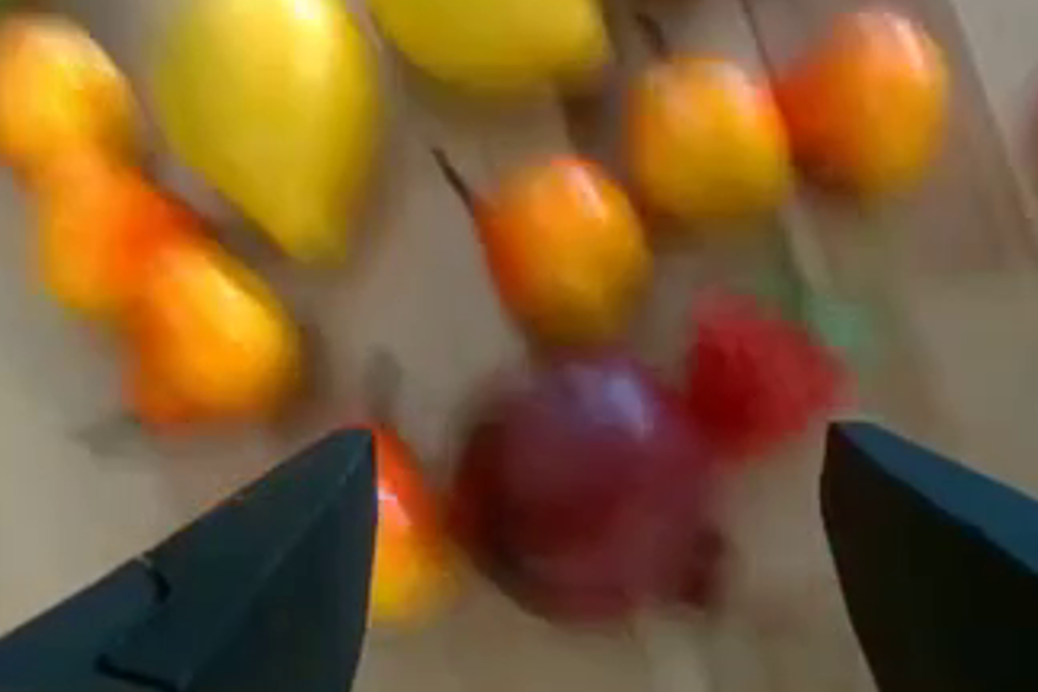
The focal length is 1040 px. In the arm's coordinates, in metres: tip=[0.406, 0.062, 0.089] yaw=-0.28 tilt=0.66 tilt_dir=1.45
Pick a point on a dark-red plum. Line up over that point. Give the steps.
Dark-red plum: at (584, 485)
Where the gripper would land: (635, 506)
Offset right in the picture ≈ -0.007 m
Offset up in the picture ≈ 0.003 m
Picture right, in the arm's axes = (cos(yaw), sin(yaw)) = (cos(-0.28), sin(-0.28)) = (0.961, -0.276)
Picture up, in the arm's axes = (-sin(yaw), cos(yaw)) = (0.276, 0.961)
Move = offset right × picture right + offset up × picture up = -0.007 × (0.961, -0.276) + 0.003 × (0.276, 0.961) = (-0.006, 0.005) m
Target = tip + move = (0.406, 0.062) + (-0.006, 0.005) = (0.400, 0.067) m
Distance to move = √((-0.006)² + 0.005²) = 0.008 m
Lined up already (within 0.02 m)? 0.008 < 0.02, so yes
